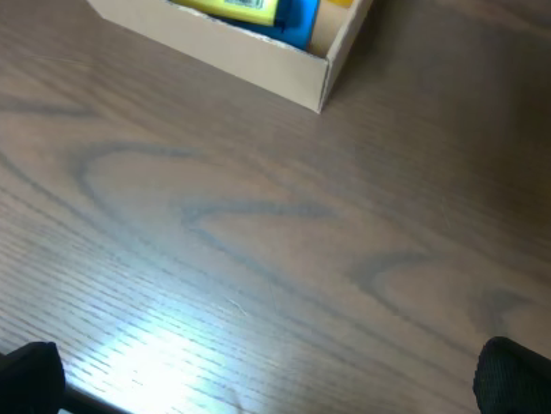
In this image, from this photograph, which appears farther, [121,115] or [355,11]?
[121,115]

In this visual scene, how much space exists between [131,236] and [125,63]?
0.14m

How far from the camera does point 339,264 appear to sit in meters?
0.33

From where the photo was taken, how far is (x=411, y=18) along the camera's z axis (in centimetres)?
34.3

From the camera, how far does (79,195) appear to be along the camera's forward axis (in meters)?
0.34

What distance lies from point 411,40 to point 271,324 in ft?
0.79

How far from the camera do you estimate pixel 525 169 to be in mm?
333

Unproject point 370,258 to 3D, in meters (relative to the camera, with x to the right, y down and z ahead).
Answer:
(0.071, 0.038, 0.331)

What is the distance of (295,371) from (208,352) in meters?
0.07

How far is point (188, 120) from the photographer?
0.34 metres

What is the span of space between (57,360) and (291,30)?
0.978 feet

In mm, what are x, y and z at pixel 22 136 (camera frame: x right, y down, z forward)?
(-202, -56, 346)

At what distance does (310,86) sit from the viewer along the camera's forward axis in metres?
0.29

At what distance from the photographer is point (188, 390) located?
1.075ft

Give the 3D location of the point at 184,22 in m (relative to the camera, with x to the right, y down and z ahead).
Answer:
(-0.056, -0.112, 0.268)

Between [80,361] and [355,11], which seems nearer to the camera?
[355,11]

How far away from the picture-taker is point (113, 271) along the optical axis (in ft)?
1.10

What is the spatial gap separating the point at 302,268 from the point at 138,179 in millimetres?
144

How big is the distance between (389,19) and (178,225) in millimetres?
227

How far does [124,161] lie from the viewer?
34.2 centimetres

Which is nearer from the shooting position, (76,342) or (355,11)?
(355,11)
